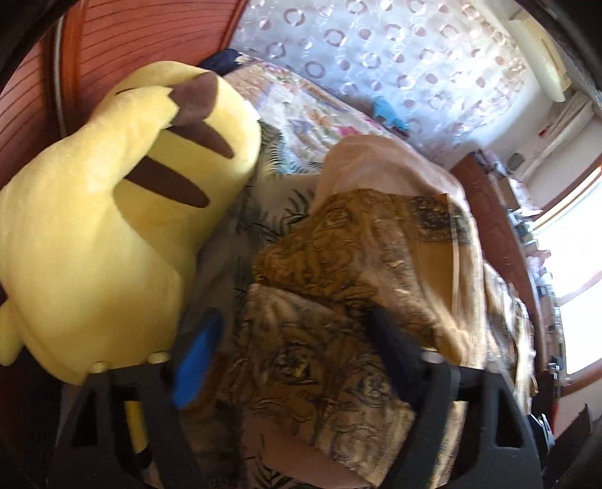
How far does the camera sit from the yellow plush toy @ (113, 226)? around 9.8 centimeters
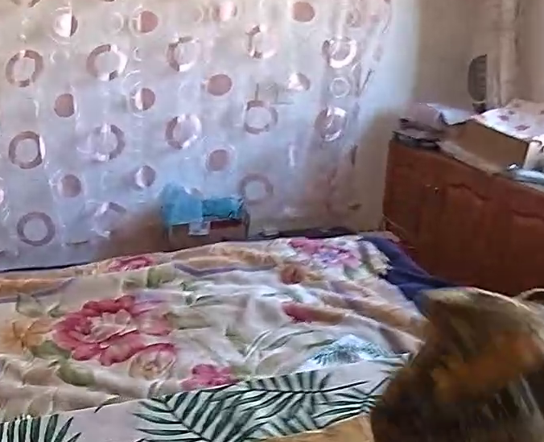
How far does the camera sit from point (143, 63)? around 183.5 centimeters
